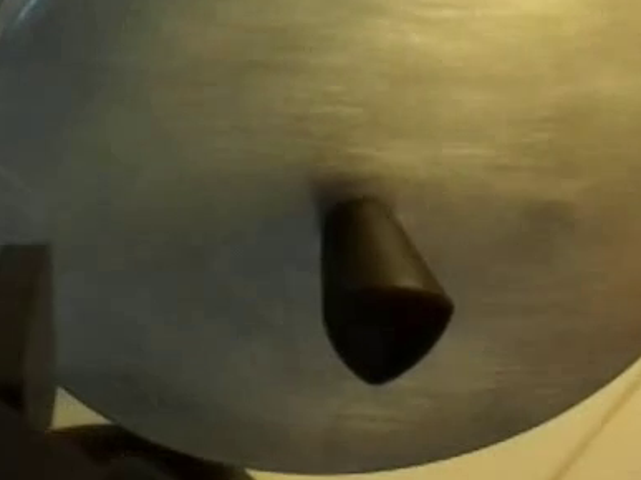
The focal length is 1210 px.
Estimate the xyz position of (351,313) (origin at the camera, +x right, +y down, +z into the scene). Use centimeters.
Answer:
(0.5, 1.2, 20.5)

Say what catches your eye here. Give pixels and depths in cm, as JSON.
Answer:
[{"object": "metal lid", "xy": [350, 25], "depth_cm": 20.9}, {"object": "dark knob", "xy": [378, 292], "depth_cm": 20.2}]

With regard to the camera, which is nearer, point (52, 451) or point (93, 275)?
point (52, 451)

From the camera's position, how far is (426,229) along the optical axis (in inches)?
9.30

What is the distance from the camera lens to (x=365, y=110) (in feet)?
0.72

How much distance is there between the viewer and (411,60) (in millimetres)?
214

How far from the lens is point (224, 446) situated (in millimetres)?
276

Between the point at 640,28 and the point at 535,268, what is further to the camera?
the point at 535,268

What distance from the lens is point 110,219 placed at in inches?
9.02

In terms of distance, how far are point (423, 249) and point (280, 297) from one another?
0.03 meters

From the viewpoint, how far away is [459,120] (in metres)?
0.22

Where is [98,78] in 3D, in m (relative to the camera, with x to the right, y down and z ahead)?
(-0.039, -0.028, 0.210)

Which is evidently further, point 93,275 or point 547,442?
point 547,442

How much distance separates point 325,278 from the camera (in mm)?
213

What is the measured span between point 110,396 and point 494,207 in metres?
0.09

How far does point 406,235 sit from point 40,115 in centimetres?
7.0

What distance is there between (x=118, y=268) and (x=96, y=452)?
2.80 inches

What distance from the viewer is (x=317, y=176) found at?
22.6cm
